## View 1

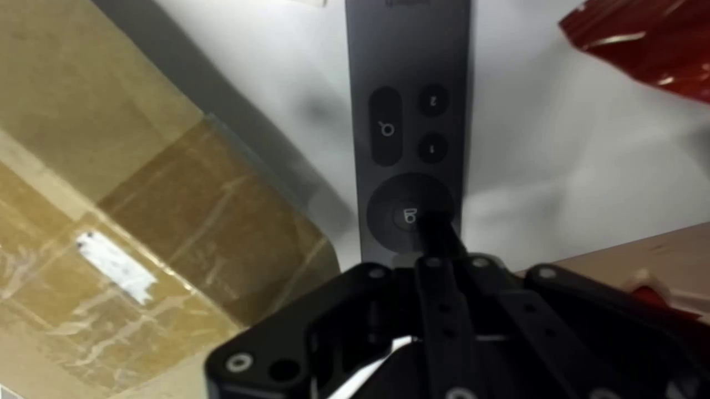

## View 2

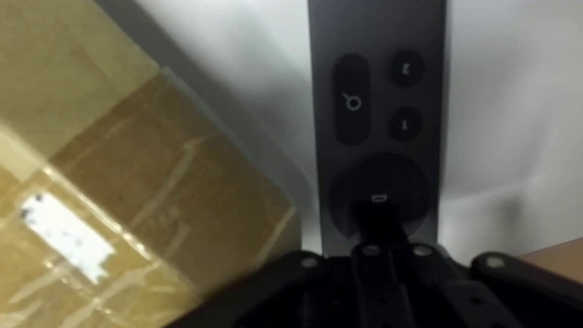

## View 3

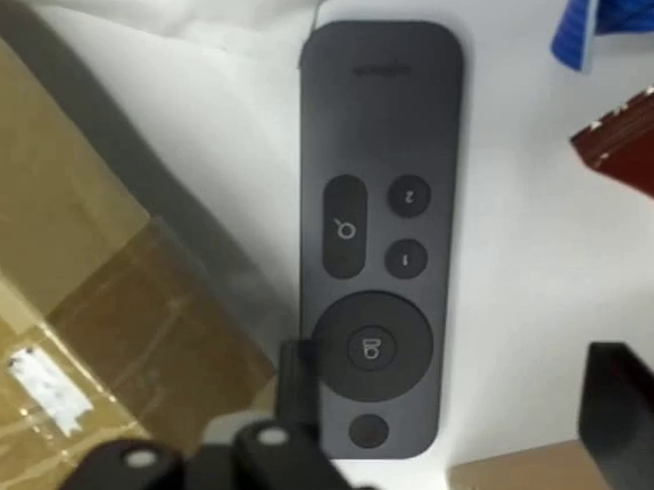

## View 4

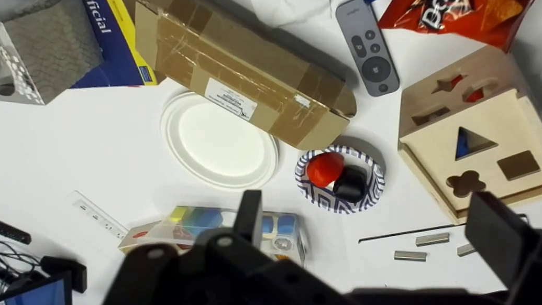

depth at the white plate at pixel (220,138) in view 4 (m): 0.699
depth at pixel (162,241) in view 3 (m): 0.209
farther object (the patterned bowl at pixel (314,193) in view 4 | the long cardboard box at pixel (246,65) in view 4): patterned bowl
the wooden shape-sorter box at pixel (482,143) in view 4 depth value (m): 0.426
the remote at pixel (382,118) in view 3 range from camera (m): 0.244
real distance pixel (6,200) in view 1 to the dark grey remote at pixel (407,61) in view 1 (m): 0.131
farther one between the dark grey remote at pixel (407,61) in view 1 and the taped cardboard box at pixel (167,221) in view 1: dark grey remote
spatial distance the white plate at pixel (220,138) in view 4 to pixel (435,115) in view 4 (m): 0.378
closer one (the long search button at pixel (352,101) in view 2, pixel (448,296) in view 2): pixel (448,296) in view 2
